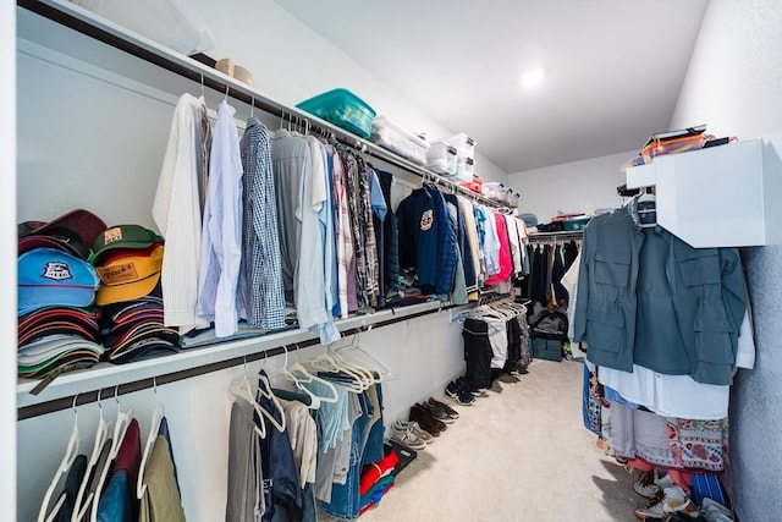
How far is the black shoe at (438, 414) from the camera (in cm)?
245.5
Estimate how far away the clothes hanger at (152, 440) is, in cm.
93.5
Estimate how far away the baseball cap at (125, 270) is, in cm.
89.1
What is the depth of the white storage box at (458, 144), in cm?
256.1
